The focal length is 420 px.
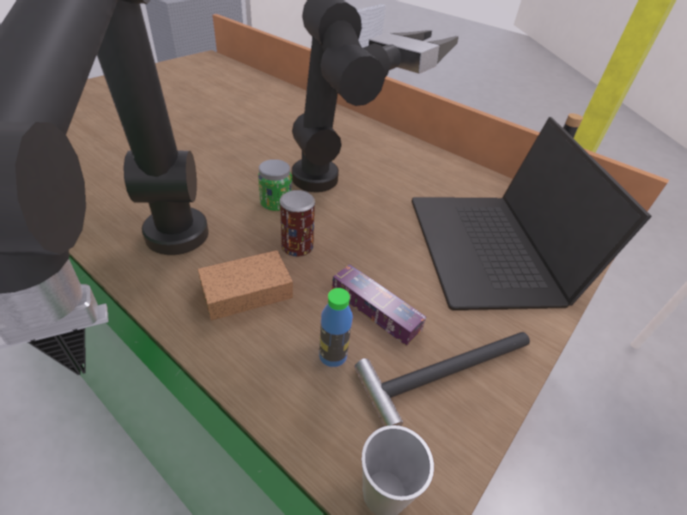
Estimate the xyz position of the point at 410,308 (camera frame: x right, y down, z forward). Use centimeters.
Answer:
(11.6, 8.8, 72.7)

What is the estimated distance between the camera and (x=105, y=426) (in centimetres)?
117.6

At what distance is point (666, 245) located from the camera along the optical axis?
1974 millimetres

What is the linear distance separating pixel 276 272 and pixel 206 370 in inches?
7.98

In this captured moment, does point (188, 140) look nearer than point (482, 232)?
No

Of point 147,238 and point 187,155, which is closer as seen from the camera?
point 187,155

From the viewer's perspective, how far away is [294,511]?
1.081ft

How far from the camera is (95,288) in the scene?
479 millimetres

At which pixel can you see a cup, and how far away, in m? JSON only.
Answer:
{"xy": [394, 469], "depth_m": 0.553}

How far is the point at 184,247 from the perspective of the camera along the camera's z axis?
2.714 ft

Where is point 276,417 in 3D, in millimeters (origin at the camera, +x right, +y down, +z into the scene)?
(-96, 231, 609)

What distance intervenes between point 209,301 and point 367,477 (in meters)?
0.383

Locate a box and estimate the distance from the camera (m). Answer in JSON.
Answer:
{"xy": [245, 284], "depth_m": 0.733}

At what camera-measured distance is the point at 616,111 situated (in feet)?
6.431

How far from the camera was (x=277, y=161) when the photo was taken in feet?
3.075

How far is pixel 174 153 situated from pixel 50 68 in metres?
0.385

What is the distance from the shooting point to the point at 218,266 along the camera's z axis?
2.494ft

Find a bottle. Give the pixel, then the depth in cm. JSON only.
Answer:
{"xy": [335, 329], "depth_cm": 61.0}

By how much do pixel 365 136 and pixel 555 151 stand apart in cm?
55.6

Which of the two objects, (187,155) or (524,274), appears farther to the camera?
(524,274)
